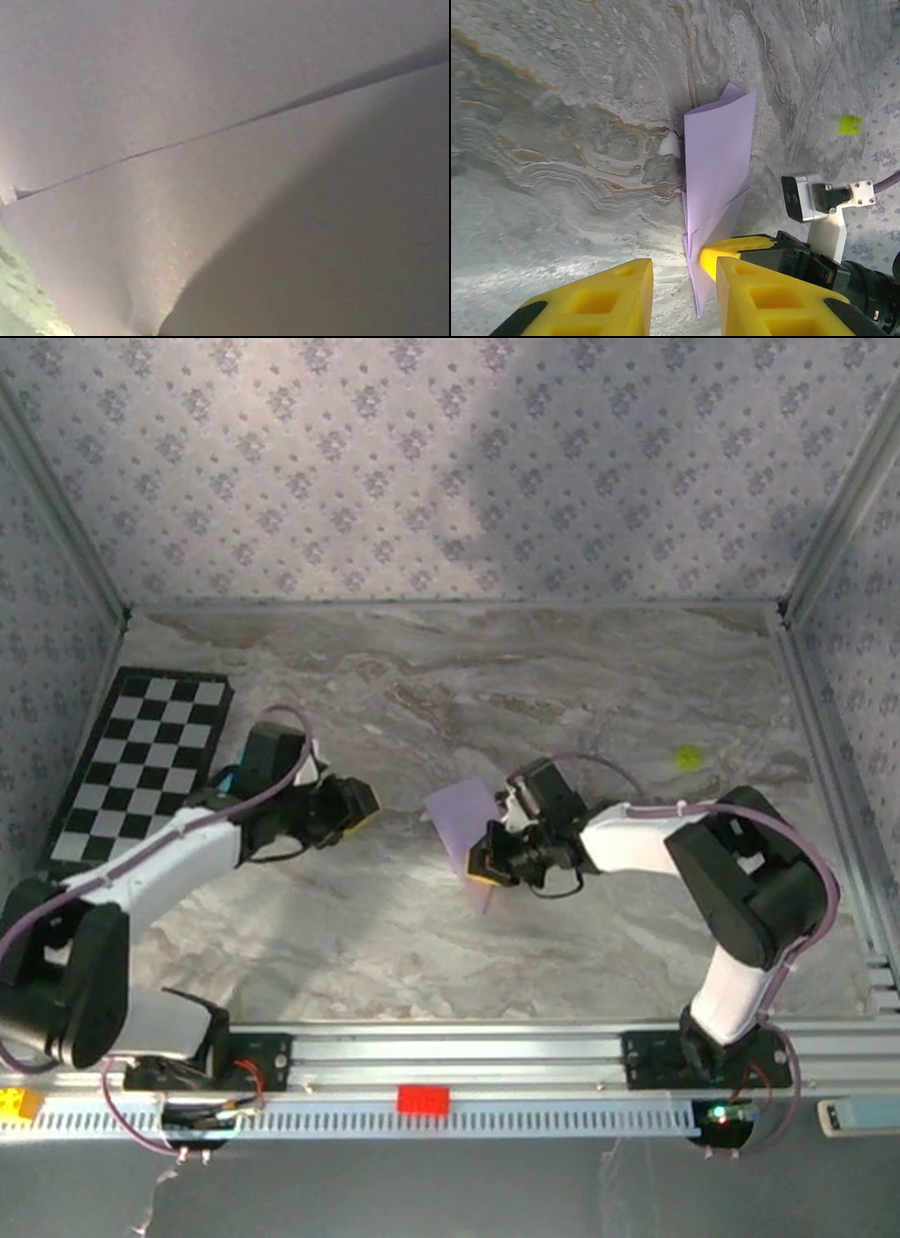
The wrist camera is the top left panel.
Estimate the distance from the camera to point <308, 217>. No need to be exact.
Estimated at 71 mm.
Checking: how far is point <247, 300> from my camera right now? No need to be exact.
Roughly 80 mm from the viewpoint.
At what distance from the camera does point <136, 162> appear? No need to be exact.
Roughly 83 mm.
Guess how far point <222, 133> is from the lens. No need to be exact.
The camera is 73 mm from point <222, 133>.
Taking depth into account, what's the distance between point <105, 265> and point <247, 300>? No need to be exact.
They're about 24 mm apart.
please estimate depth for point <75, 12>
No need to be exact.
The camera is 79 mm from point <75, 12>.
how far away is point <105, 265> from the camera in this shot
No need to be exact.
That's 94 mm.
